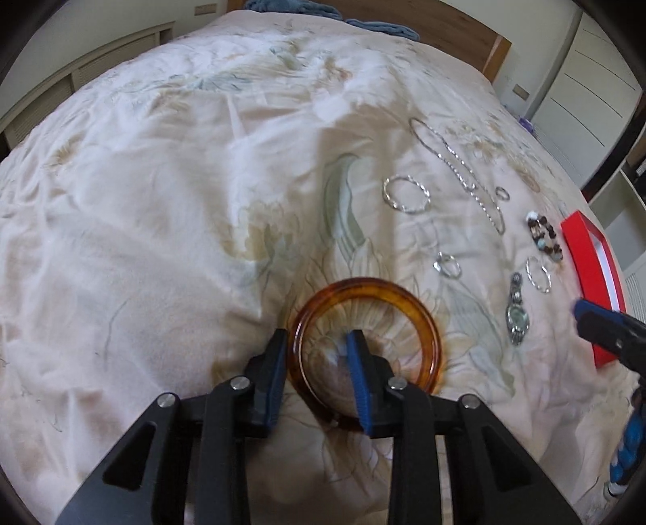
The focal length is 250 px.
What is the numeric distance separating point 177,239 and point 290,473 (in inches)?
4.17

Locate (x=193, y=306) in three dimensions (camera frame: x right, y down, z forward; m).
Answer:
(-0.044, 0.012, 0.078)

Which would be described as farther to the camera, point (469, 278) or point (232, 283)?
point (469, 278)

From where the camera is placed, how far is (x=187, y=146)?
5.27 inches

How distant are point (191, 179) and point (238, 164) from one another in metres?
0.028

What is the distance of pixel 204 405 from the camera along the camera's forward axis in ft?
0.211

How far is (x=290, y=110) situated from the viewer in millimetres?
176

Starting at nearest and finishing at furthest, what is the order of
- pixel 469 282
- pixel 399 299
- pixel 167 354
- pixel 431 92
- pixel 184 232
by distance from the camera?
1. pixel 167 354
2. pixel 184 232
3. pixel 399 299
4. pixel 469 282
5. pixel 431 92

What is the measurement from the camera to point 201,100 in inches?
6.52

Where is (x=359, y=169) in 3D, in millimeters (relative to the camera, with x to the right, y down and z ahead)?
(27, -70, 157)

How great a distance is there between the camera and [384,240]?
142 millimetres

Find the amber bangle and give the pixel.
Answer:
(403,294)

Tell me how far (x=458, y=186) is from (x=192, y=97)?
262mm

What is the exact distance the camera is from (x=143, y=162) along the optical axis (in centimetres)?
11.7

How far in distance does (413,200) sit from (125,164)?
207 mm

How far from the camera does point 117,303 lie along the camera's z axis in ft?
0.251

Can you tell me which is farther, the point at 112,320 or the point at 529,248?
the point at 529,248

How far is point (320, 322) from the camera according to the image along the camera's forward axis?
0.355 feet
